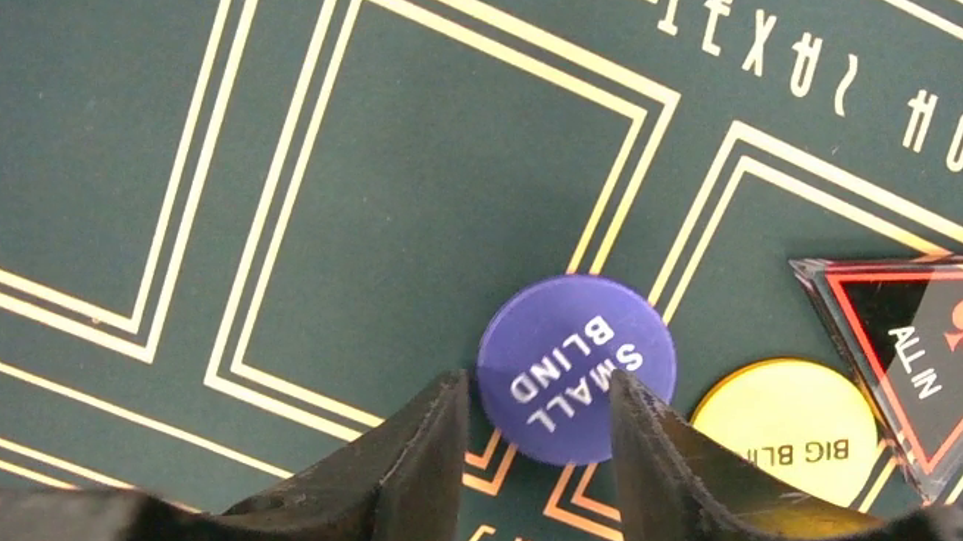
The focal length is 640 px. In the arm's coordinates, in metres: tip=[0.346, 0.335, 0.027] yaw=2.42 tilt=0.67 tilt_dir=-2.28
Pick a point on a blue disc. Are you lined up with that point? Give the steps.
Blue disc: at (575, 331)
Spot straight below the gripper: (534, 413)
Error right in the picture ≈ 0.010 m
Error up in the picture ≈ 0.021 m
Picture right, in the arm's axes = (cos(yaw), sin(yaw)) = (cos(2.42), sin(2.42)) = (-0.751, 0.661)
Picture up, in the arm's axes = (-sin(yaw), cos(yaw)) = (-0.661, -0.751)
Move = error right * picture right + error up * picture up = 0.010 * (-0.751, 0.661) + 0.021 * (-0.661, -0.751) = (-0.021, -0.009) m
Target = tip + move = (0.346, 0.335) + (-0.021, -0.009) = (0.325, 0.326) m
Distance to move = sqrt((-0.021)^2 + (-0.009)^2) = 0.023 m
Lined up (within 0.02 m)? 0.023 >= 0.02, so no
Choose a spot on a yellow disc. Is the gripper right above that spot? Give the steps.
Yellow disc: at (784, 412)
Spot straight below the gripper: (534, 413)
Error right in the picture ≈ 0.062 m
Error up in the picture ≈ -0.002 m
Picture right, in the arm's axes = (cos(yaw), sin(yaw)) = (cos(2.42), sin(2.42)) = (-0.751, 0.661)
Picture up, in the arm's axes = (-sin(yaw), cos(yaw)) = (-0.661, -0.751)
Move = error right * picture right + error up * picture up = 0.062 * (-0.751, 0.661) + (-0.002) * (-0.661, -0.751) = (-0.045, 0.042) m
Target = tip + move = (0.346, 0.335) + (-0.045, 0.042) = (0.301, 0.377) m
Distance to move = sqrt((-0.045)^2 + 0.042^2) = 0.062 m
Lined up (within 0.02 m)? 0.062 >= 0.02, so no
